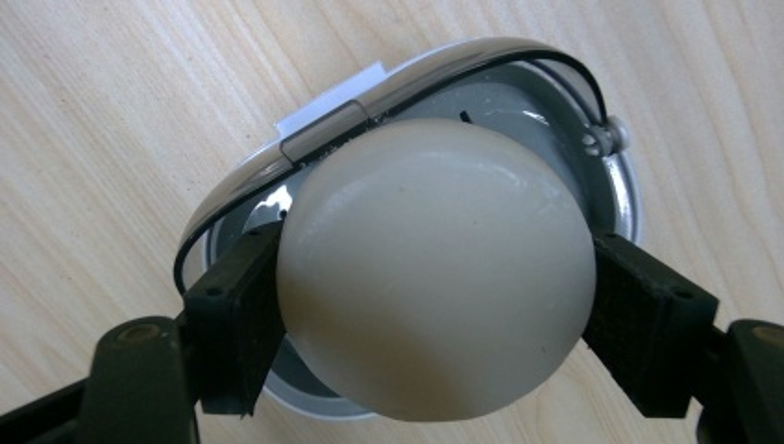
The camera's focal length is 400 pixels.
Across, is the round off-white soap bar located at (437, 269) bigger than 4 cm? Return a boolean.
true
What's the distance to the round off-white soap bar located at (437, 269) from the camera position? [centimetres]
The camera is 7.4 cm from the round off-white soap bar located at (437, 269).
